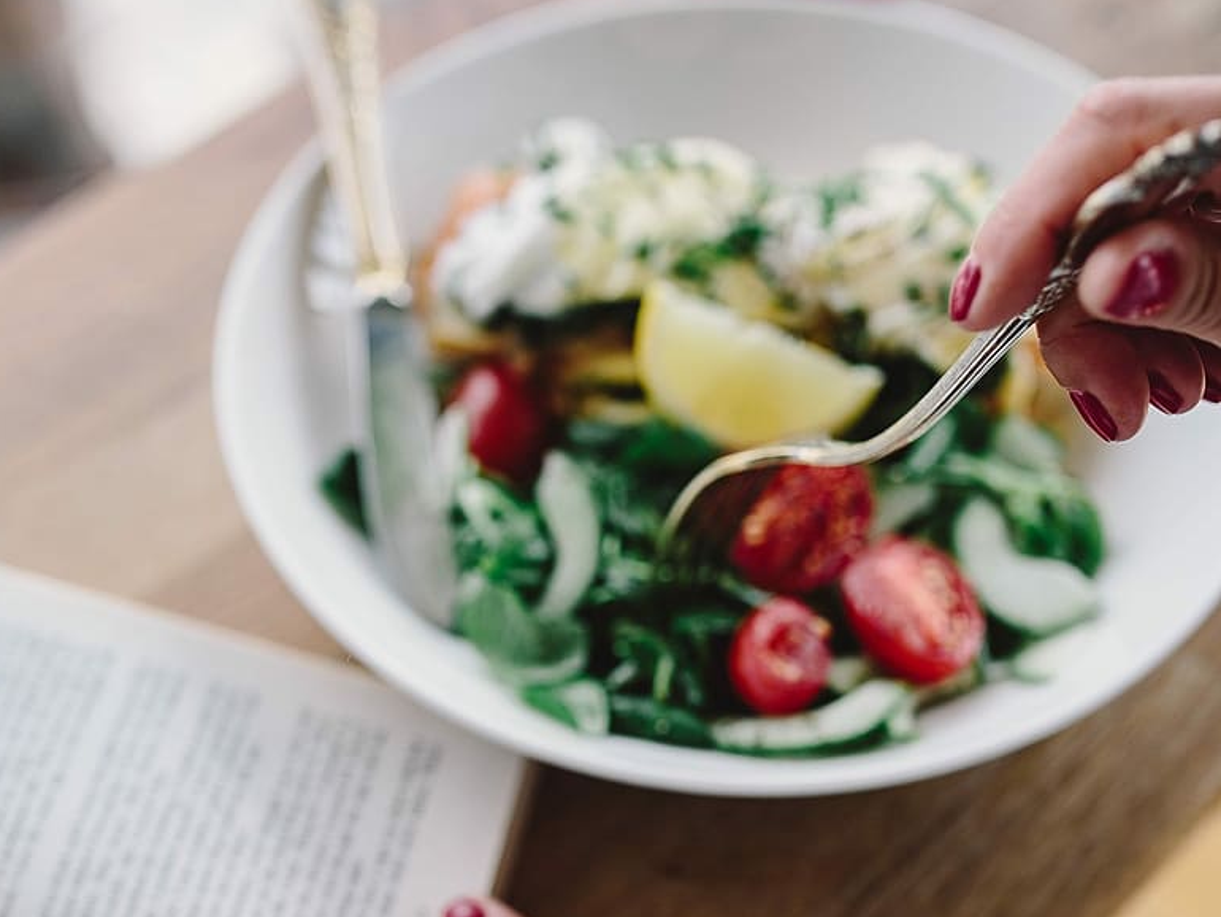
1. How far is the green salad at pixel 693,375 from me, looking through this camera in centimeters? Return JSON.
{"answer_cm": 54.7}
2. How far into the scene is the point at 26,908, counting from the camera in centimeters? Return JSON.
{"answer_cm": 52.6}
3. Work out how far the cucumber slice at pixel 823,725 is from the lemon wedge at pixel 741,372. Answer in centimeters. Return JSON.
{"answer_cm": 8.2}
